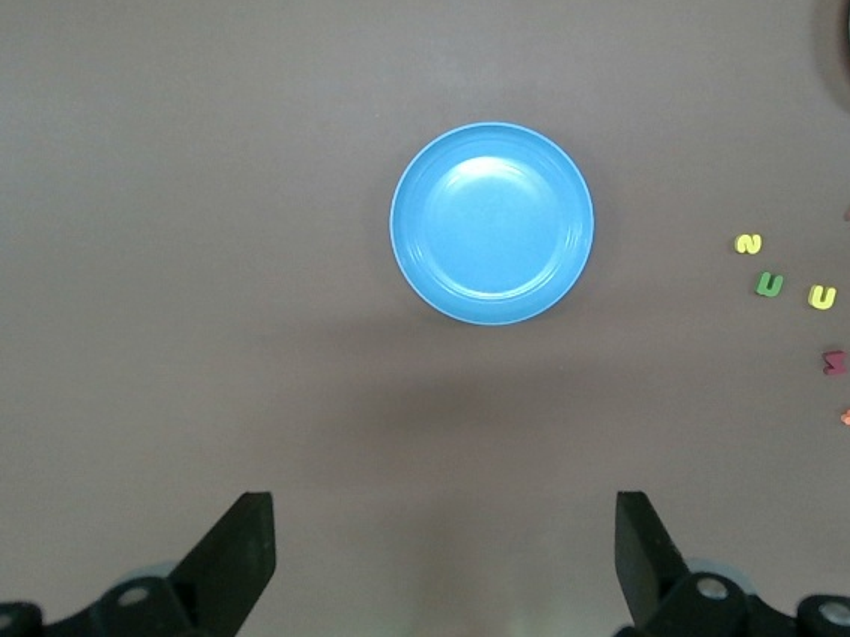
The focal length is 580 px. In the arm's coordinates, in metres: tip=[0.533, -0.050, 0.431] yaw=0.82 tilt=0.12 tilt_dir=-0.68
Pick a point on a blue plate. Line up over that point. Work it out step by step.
Blue plate: at (491, 223)
Where the gripper would land: (469, 256)
Offset right in the picture ≈ 0.024 m
Offset up in the picture ≈ 0.033 m
Picture right, in the arm's axes = (cos(yaw), sin(yaw)) = (cos(0.82), sin(0.82)) = (0.682, 0.731)
Picture up, in the arm's axes = (-sin(yaw), cos(yaw)) = (-0.731, 0.682)
Move = offset right * picture right + offset up * picture up = 0.024 * (0.682, 0.731) + 0.033 * (-0.731, 0.682) = (-0.008, 0.040) m
Target = tip + move = (0.533, -0.050) + (-0.008, 0.040) = (0.525, -0.010) m
Length of the move = sqrt((-0.008)^2 + 0.040^2) = 0.041 m
Lined up already (within 0.02 m)? 0.041 >= 0.02, so no
